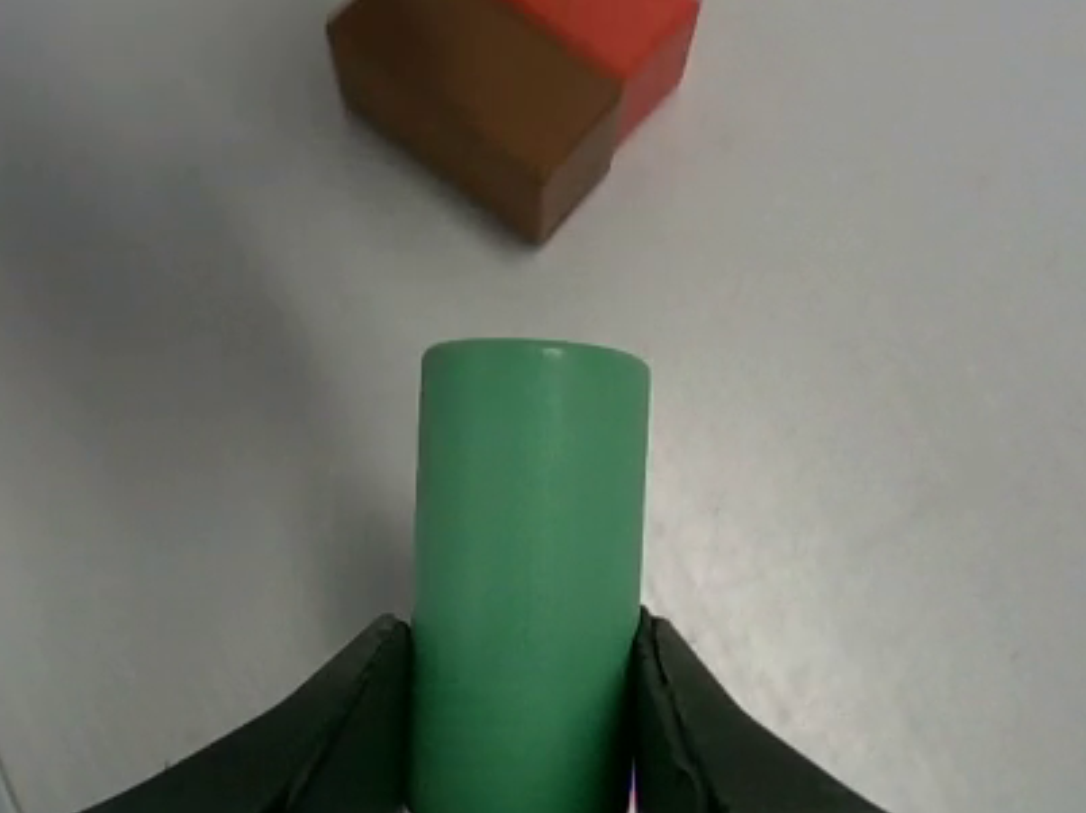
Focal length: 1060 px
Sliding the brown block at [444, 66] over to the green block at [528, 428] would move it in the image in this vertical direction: down.
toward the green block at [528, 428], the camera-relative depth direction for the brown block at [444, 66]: closer
